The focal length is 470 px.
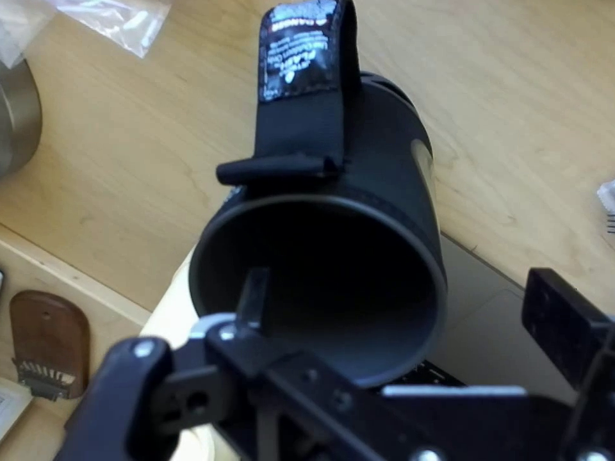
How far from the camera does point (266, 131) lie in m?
0.19

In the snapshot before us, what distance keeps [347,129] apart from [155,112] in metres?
0.21

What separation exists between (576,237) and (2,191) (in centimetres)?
47.6

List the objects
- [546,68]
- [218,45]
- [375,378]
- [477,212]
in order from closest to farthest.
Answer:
[375,378] → [546,68] → [218,45] → [477,212]

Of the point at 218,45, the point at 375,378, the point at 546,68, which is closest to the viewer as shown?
the point at 375,378

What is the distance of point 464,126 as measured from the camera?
0.32m

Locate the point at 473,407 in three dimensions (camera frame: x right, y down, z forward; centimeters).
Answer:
(3.2, 3.4, 9.1)

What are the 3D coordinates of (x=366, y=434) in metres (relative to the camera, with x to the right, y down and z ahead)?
(0.009, 0.032, 0.074)

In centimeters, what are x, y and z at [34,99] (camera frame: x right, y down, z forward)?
(-20.6, -9.9, 35.6)

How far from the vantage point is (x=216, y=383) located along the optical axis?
0.11 metres

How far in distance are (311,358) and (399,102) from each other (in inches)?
7.84

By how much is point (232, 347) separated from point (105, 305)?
1.279ft

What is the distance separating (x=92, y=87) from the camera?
349mm

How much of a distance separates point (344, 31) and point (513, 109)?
159 mm

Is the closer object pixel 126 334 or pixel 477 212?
pixel 477 212

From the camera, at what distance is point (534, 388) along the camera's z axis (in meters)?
0.42

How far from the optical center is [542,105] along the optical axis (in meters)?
0.30

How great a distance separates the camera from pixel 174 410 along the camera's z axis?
11.2 centimetres

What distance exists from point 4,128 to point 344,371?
309mm

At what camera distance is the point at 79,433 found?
83 millimetres

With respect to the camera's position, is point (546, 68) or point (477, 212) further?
point (477, 212)

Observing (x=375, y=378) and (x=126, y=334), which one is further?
(x=126, y=334)

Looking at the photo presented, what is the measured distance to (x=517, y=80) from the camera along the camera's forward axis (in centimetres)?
29.4
